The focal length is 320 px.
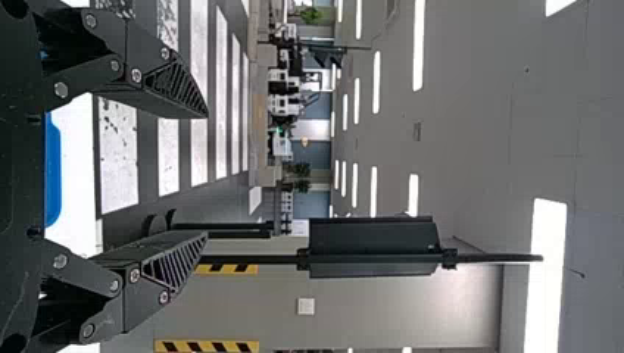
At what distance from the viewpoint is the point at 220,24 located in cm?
421.1

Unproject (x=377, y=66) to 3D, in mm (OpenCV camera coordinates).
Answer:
(1406, -2348, 6872)

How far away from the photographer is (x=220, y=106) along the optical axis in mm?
4311

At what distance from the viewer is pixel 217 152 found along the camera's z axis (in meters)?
4.240

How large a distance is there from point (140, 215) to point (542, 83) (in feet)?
9.498

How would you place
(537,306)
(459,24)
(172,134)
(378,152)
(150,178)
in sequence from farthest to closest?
(378,152), (459,24), (172,134), (150,178), (537,306)

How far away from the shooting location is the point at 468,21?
3100 mm

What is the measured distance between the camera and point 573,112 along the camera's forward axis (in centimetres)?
184.0

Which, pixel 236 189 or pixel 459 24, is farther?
pixel 236 189

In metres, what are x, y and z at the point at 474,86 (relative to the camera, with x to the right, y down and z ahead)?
(1.521, -0.839, 2.968)

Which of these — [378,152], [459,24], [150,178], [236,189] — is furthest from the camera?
[378,152]

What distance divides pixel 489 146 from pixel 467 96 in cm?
66.1

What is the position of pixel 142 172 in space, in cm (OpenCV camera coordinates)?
(-120.9, -1.8, 224.9)

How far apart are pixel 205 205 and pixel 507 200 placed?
10.043ft

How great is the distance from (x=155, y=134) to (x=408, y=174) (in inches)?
139.52

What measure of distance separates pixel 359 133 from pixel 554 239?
22.890 ft

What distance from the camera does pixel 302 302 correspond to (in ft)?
7.981

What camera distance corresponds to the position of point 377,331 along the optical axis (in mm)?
2461

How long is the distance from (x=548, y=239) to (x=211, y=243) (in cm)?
249.0

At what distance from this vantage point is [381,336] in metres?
2.463

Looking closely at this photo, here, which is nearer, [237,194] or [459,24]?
[459,24]

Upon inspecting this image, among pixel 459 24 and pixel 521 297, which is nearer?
pixel 521 297

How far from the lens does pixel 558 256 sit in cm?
191.2
